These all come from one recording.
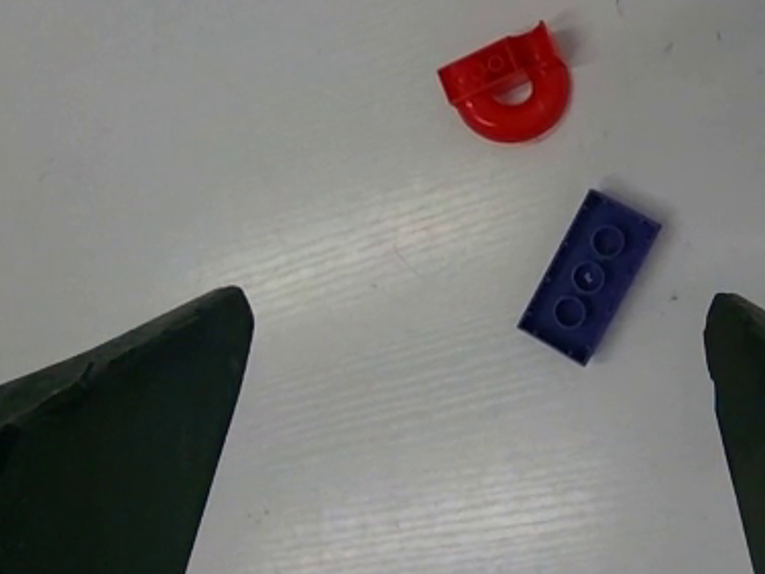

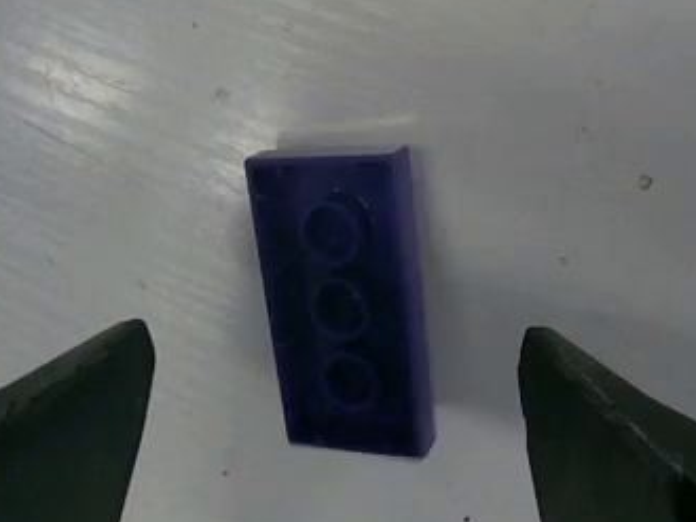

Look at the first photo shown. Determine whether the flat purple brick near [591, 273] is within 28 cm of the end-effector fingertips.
yes
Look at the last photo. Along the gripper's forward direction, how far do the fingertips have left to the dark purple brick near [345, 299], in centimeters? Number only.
1.6
